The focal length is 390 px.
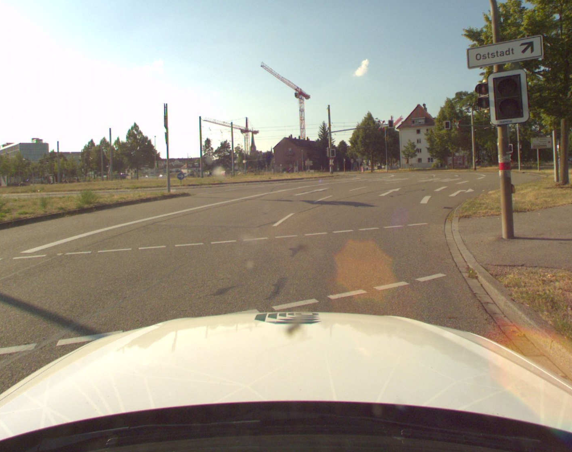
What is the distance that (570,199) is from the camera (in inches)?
498

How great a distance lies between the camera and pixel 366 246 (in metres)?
7.47

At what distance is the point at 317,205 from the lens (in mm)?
14891

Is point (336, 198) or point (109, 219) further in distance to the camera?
point (336, 198)

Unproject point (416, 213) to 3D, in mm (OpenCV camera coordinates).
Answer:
(3874, -390, 11711)

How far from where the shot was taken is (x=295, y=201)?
55.5 ft

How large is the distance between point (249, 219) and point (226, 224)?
1.07 m

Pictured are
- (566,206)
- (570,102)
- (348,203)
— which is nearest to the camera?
(566,206)

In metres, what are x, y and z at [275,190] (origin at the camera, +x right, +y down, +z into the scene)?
(-0.66, -2.22, 23.95)

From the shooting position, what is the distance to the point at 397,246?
7488 millimetres

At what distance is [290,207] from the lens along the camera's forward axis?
1441cm

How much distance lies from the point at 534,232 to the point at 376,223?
3452 mm

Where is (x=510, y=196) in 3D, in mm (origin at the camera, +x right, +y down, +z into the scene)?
(8597, -1168, 15047)

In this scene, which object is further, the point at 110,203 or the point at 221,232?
the point at 110,203

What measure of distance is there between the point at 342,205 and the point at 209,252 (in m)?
8.18

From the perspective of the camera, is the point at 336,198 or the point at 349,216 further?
the point at 336,198

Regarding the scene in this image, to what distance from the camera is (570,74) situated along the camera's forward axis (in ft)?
53.4

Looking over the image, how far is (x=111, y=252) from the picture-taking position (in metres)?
7.24

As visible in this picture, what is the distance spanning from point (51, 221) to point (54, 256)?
5.88 m

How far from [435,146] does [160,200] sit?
218 ft

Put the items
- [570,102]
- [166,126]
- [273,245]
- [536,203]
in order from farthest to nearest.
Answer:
[166,126]
[570,102]
[536,203]
[273,245]

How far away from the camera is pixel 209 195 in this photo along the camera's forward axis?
69.9ft

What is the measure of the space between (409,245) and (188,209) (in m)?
9.56
